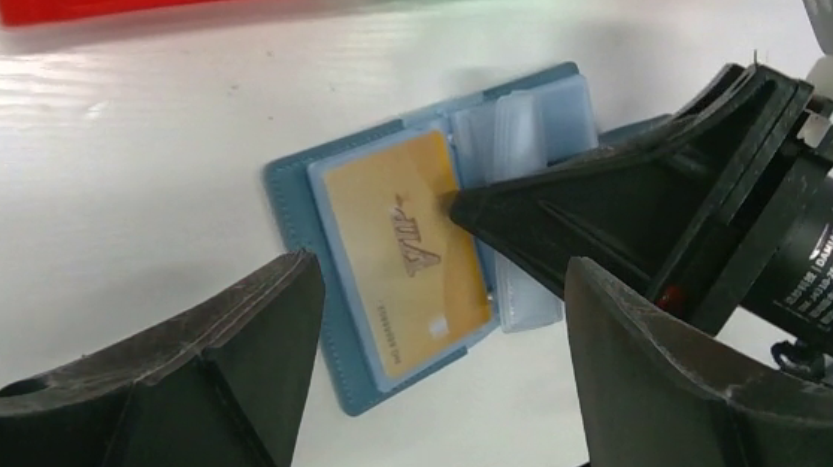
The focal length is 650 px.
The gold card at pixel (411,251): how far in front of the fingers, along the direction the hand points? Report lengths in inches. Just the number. 2.5
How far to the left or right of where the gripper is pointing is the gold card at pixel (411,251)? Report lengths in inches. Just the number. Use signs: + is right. -0.6
